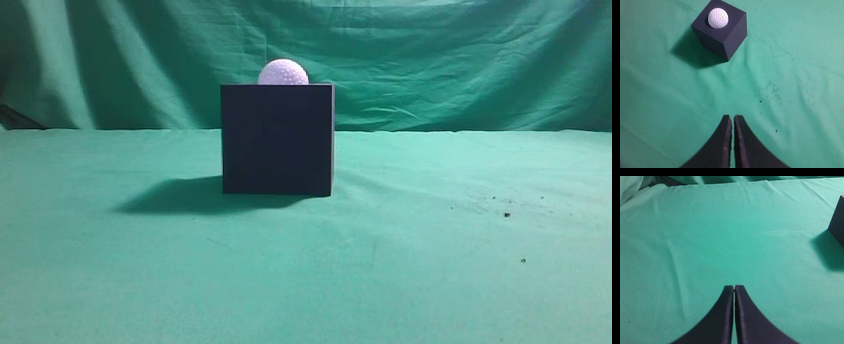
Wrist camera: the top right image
Determine the physical width of the ball at column 718, row 18. Use centimeters.
=> around 3.9 cm
How far does the ball at column 718, row 18 lie from the point of view of this shot in centimeters?
=> around 33.1 cm
